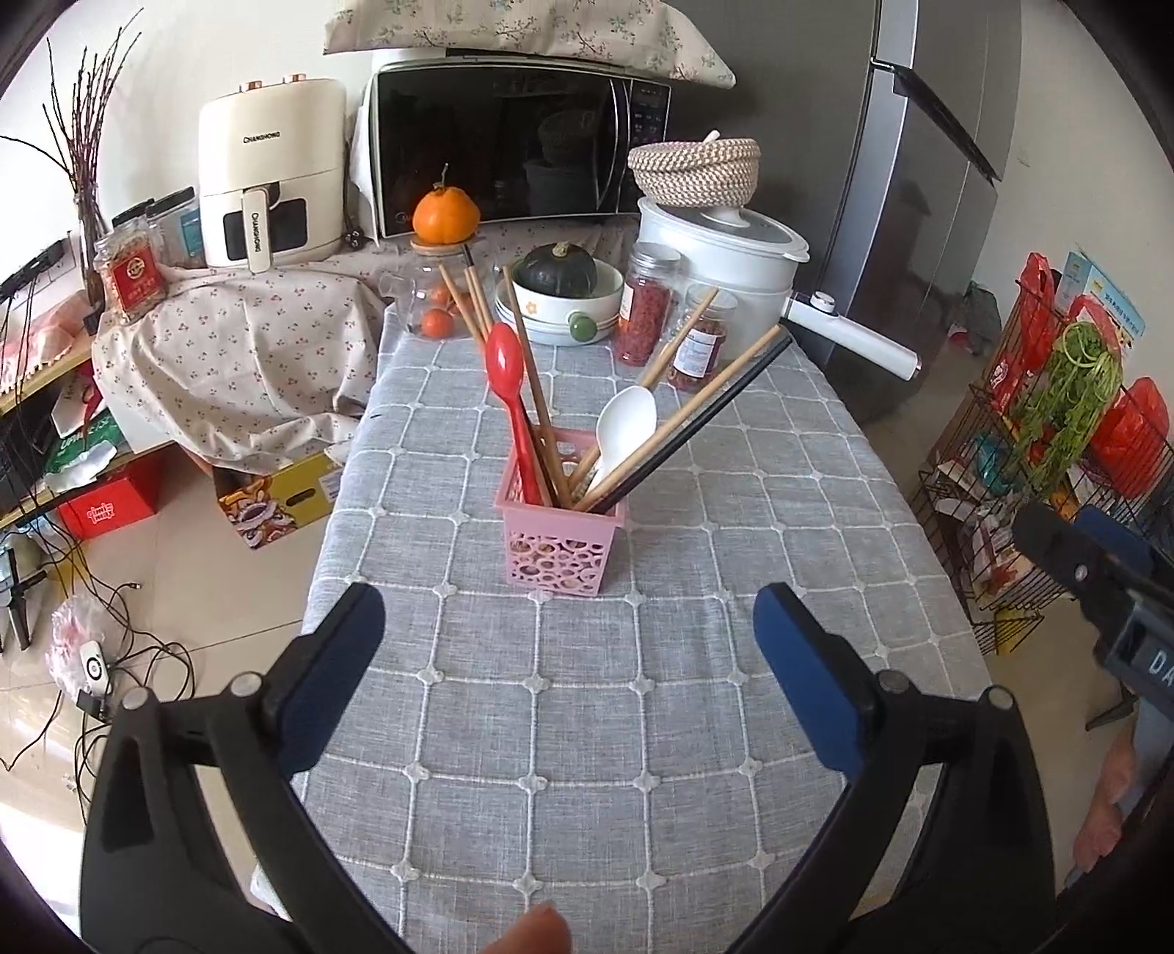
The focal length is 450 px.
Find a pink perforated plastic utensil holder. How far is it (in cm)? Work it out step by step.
Pixel: (556, 551)
Edge pixels: (502, 513), (608, 554)
Apparent span = √((608 − 502)² + (554 − 513)²) = 114 px
Actual span ≈ 7.3 cm
Depth = focal length × actual span ÷ apparent span = 450 × 7.3 ÷ 114 = 28.8 cm
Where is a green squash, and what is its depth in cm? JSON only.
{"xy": [560, 269], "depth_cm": 51.8}
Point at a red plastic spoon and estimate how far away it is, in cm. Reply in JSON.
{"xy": [503, 349], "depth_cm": 24.9}
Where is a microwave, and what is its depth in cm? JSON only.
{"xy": [536, 137], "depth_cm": 51.6}
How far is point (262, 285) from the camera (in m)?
0.488
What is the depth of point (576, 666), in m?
0.286
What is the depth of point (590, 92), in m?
0.483
